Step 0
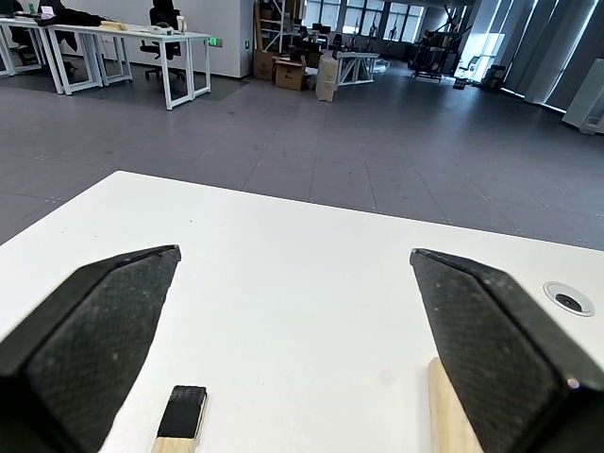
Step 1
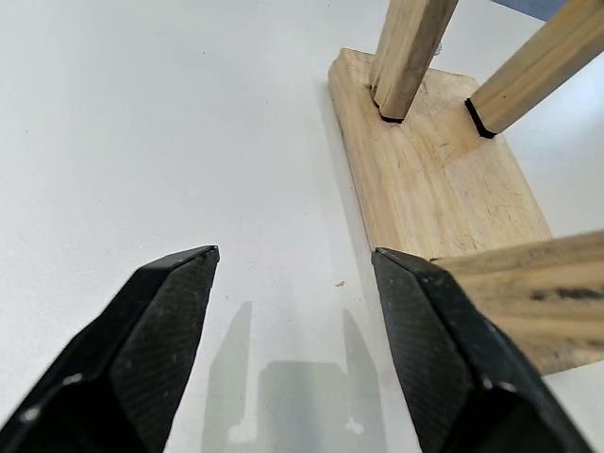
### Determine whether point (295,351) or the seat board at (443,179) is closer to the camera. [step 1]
Point (295,351)

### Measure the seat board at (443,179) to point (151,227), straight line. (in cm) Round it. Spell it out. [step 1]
Seventeen centimetres

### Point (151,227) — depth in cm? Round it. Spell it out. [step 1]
Fifteen centimetres

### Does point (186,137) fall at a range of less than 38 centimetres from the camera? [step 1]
Yes

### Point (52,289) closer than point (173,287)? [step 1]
No

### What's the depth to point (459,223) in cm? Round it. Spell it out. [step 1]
Seventeen centimetres

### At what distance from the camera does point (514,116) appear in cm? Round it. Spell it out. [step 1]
Nineteen centimetres

